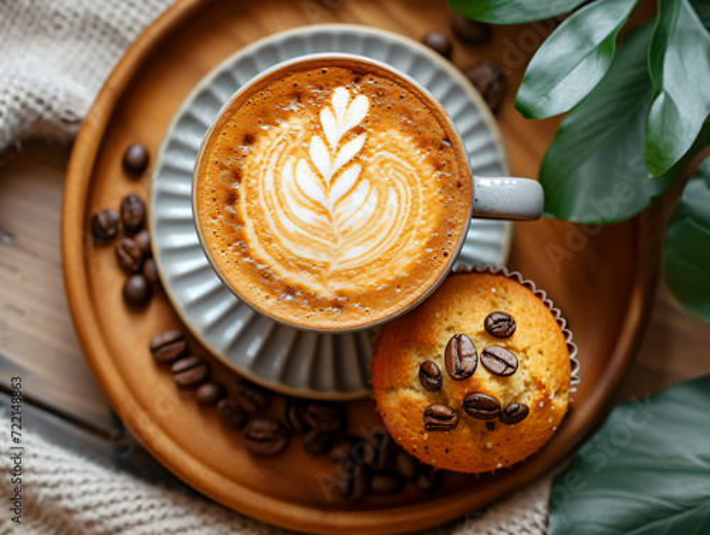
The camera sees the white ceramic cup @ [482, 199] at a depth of 39 cm.
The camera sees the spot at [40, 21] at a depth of 47 cm.
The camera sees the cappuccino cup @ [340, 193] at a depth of 39 cm.
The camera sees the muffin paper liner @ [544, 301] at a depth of 43 cm.
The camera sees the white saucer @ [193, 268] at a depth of 44 cm.
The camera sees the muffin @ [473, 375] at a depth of 40 cm.
